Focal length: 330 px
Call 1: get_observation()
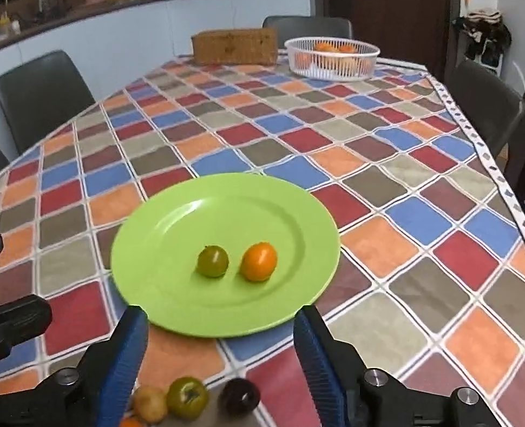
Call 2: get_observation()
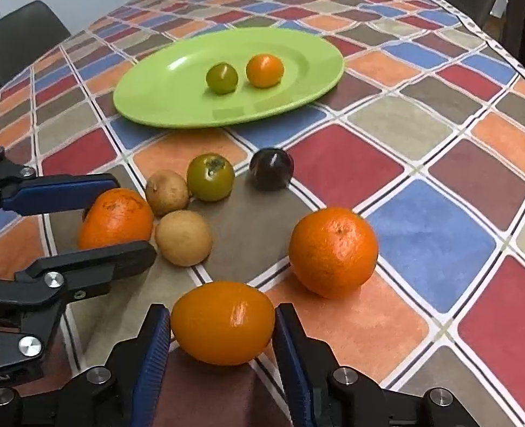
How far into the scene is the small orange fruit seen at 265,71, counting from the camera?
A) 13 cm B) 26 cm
B
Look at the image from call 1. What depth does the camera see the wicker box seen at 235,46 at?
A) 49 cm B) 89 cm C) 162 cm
B
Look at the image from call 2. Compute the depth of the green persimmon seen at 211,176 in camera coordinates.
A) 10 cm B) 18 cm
B
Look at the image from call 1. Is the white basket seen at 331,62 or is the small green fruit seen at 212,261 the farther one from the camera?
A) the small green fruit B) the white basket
B
